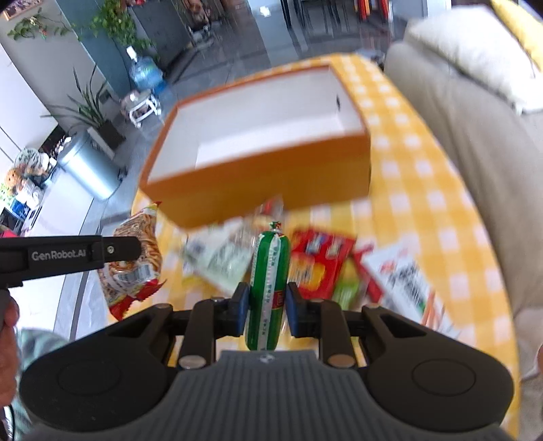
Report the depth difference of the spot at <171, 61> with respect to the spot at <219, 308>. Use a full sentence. Seen from the camera, the spot at <171, 61> lies further off than the spot at <219, 308> by about 229.3 cm.
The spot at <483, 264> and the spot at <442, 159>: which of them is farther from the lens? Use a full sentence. Comparing the spot at <483, 264> with the spot at <442, 159>, the object at greater depth is the spot at <442, 159>.
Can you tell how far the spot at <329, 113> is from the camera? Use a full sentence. The camera sees the spot at <329, 113> at a depth of 44.6 cm.
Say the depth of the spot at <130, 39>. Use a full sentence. The depth of the spot at <130, 39> is 172.3 cm.
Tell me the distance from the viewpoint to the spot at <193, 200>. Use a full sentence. In this image, the depth of the spot at <193, 200> is roughly 34.3 cm.
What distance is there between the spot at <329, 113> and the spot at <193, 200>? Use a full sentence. The real-world distance between the spot at <329, 113> and the spot at <193, 200> is approximately 30.7 cm.
